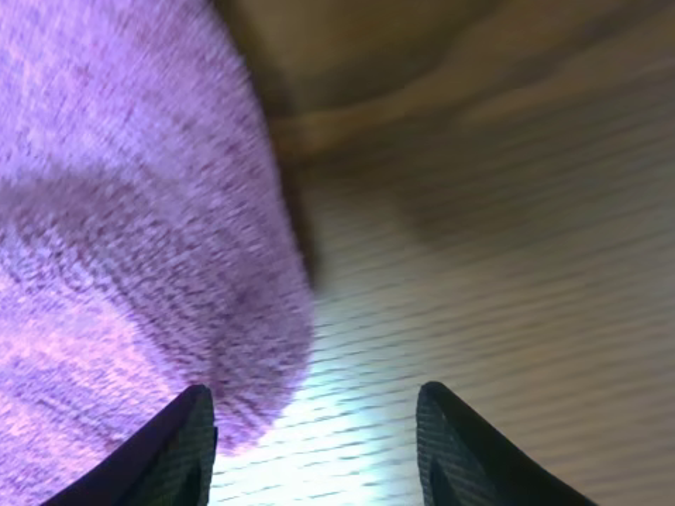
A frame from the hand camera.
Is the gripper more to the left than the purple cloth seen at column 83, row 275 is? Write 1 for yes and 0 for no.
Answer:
0
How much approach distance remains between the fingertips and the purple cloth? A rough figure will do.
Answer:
Approximately 0.03 meters.
